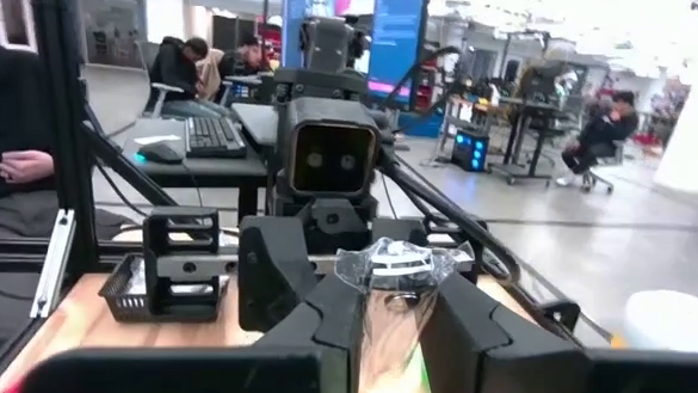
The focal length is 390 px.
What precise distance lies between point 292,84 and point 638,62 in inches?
245.23

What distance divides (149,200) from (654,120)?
6.453m

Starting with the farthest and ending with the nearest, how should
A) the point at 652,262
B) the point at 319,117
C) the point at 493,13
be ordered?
1. the point at 493,13
2. the point at 652,262
3. the point at 319,117

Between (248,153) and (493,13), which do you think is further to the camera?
(493,13)

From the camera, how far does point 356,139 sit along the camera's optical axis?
0.209 meters

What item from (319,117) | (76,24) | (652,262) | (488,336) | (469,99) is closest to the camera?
(488,336)

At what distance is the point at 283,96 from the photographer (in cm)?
26.6

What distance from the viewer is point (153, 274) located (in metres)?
0.195

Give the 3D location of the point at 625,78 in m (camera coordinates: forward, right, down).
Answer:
(5.000, 3.613, -1.541)

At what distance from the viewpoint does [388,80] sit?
0.984 metres

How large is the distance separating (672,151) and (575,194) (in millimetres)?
1624

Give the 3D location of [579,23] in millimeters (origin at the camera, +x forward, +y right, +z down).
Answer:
(4885, 2924, -2195)

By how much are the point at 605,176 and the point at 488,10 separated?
285.2 centimetres

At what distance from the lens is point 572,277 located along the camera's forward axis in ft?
8.976

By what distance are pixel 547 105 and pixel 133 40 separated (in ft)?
17.231

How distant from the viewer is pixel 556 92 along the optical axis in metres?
4.787

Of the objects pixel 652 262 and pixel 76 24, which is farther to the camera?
pixel 652 262

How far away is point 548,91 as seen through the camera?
4787mm

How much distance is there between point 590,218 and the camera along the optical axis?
4015 mm

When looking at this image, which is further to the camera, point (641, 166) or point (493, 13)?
point (641, 166)

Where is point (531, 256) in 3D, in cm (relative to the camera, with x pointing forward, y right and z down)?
(300.2, 143.1, 46.8)

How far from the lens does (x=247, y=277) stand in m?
0.179

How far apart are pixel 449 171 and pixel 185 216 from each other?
16.614ft
